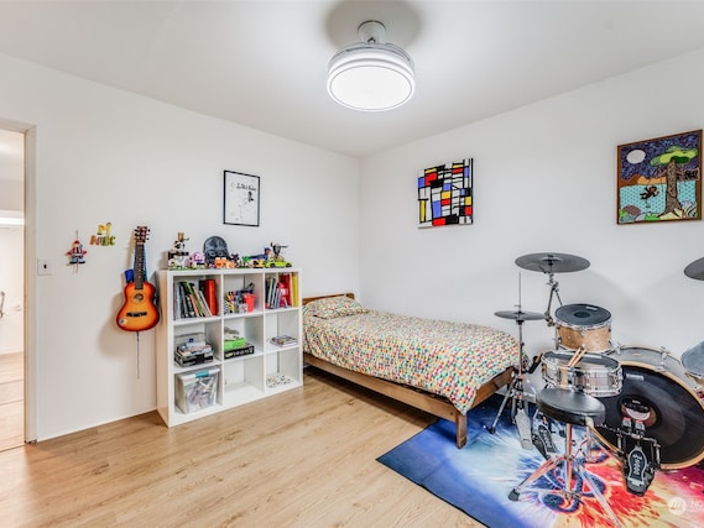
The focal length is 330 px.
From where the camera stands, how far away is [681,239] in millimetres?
2100

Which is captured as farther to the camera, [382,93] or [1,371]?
[1,371]

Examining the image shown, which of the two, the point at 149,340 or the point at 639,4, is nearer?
the point at 639,4

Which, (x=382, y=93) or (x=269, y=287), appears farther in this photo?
(x=269, y=287)

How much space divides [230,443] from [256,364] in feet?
2.87

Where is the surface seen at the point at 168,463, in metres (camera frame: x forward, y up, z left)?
(2.09, -1.23, 1.13)

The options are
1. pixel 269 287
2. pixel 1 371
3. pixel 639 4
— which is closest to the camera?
pixel 639 4

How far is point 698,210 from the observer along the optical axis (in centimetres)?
203

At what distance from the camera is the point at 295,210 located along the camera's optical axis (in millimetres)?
3753

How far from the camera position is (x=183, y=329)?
9.57ft

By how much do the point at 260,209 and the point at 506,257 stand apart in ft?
8.06

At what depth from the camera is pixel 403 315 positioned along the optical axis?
3.75 metres

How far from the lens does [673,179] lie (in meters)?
2.11

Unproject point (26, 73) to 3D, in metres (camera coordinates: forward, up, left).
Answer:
(2.30, 1.27, 2.17)

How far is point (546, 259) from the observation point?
2.33 metres

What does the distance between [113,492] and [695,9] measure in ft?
13.3

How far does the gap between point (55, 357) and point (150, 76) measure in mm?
2120

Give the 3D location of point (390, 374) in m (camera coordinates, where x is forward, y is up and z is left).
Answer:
(2.58, -0.86, -0.31)

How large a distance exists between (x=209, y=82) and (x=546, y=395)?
9.90 ft

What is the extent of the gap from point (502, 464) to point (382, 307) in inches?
89.5

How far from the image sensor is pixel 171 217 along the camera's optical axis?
9.51ft

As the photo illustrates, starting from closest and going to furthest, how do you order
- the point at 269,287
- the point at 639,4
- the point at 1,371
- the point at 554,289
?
the point at 639,4
the point at 554,289
the point at 269,287
the point at 1,371

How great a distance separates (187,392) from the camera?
2.67 m
